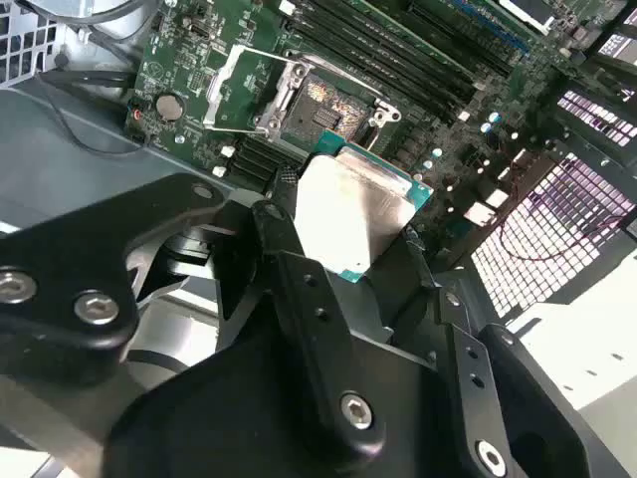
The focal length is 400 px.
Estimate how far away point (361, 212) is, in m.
0.143
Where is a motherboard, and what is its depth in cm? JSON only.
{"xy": [439, 85], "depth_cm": 29.5}
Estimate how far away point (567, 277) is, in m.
0.247
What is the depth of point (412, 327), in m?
0.114
